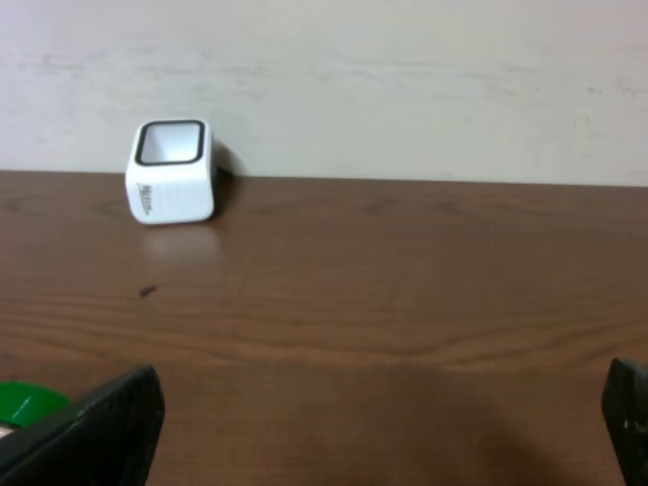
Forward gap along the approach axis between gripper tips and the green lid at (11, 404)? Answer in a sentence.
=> In the gripper's forward direction, the gap from the tips to the green lid at (11, 404) measures 8.4cm.
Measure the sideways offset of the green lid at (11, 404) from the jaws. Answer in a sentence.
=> Taken left-right from the claw, the green lid at (11, 404) is located 17.6cm left.
